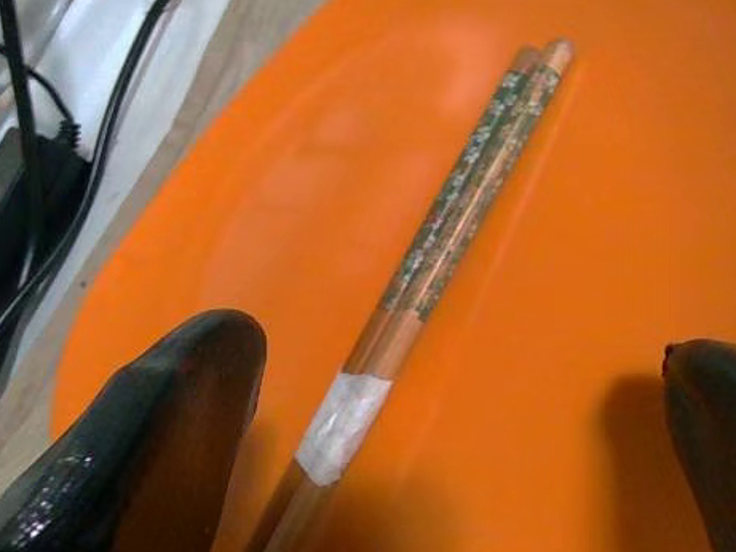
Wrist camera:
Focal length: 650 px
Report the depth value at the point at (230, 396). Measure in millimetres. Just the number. 93
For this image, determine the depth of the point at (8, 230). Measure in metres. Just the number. 0.315
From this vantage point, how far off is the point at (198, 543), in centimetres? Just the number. 8.0
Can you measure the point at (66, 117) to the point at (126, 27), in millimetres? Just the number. 66
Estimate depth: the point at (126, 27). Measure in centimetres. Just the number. 36.3
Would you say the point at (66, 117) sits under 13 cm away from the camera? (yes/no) no
